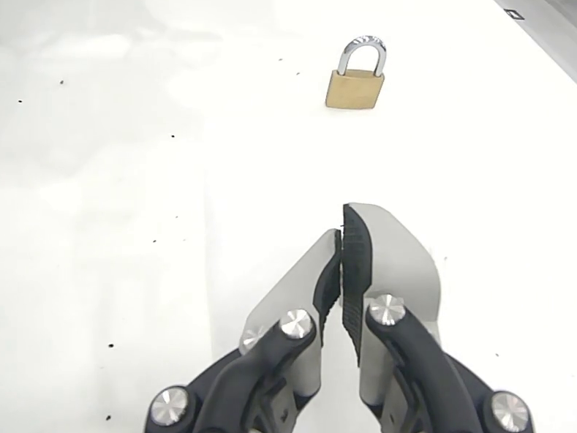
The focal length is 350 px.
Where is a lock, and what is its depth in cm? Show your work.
Pixel: (352, 88)
Edges: (337, 68), (384, 79)
Apparent size = sqrt((384 - 337)^2 + (79 - 68)^2) = 48 px
True size ≈ 4.1 cm
Depth = focal length * true size / apparent size = 350 * 4.1 / 48 = 29.9 cm
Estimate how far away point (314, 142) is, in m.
0.28
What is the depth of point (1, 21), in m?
0.29
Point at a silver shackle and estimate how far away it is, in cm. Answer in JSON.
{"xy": [368, 40], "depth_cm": 26.4}
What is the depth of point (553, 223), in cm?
28.5
